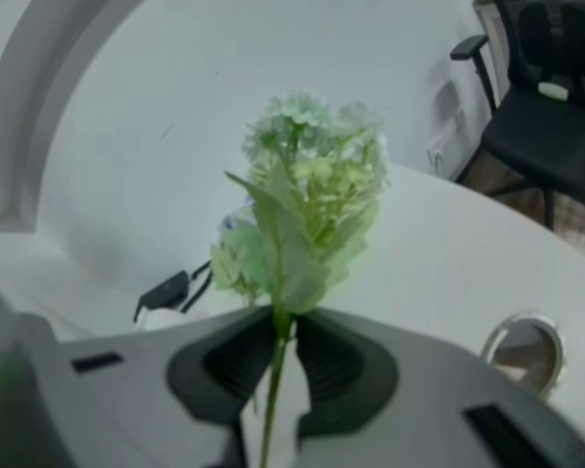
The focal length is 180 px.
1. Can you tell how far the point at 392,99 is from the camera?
Roughly 42.0 centimeters from the viewpoint.
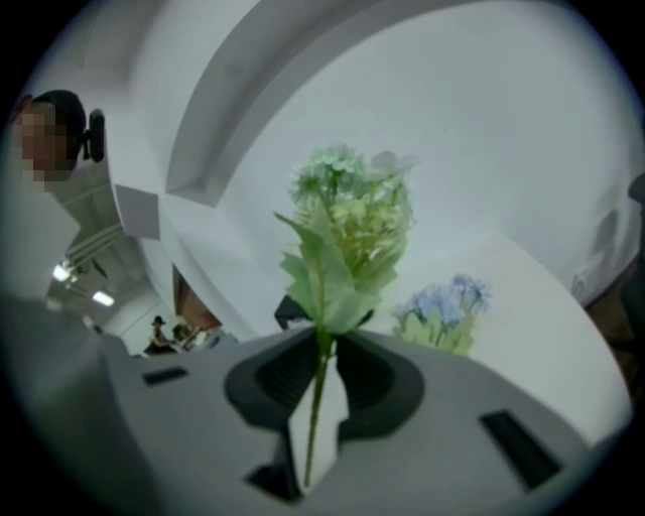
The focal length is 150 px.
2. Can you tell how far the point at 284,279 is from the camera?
Roughly 59.8 centimeters from the viewpoint.
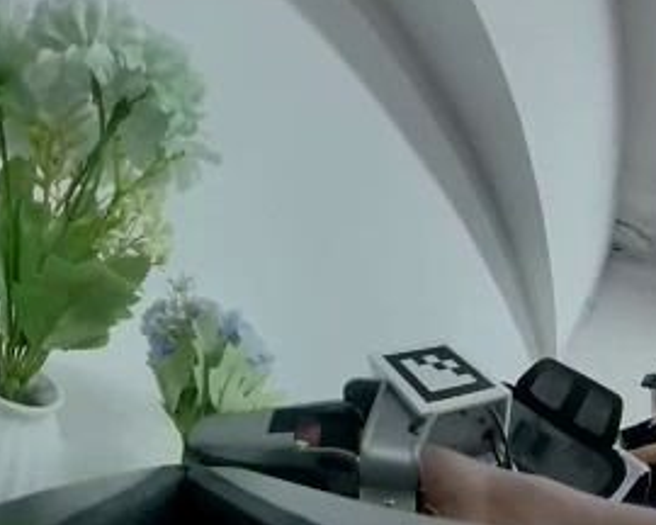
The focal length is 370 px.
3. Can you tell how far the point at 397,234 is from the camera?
Roughly 86.9 centimeters from the viewpoint.
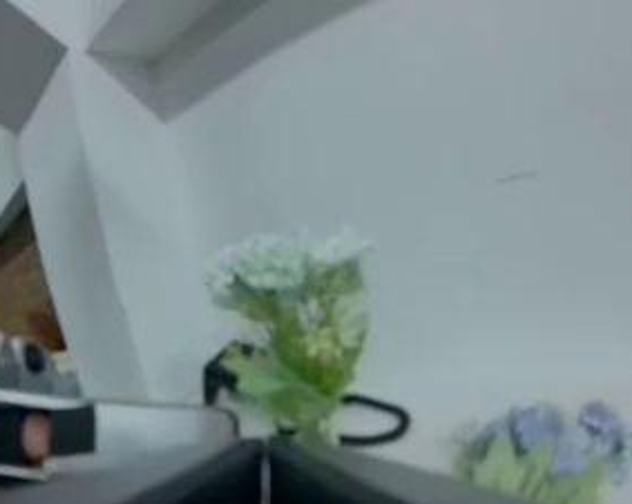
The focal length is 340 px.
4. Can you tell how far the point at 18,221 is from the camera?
Roughly 125.2 centimeters from the viewpoint.
